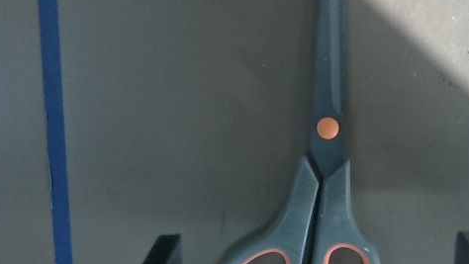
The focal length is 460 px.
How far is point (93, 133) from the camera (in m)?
0.23
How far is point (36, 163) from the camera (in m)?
0.24
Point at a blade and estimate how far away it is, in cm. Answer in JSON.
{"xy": [328, 150], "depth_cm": 21.4}
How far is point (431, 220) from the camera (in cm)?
22.1
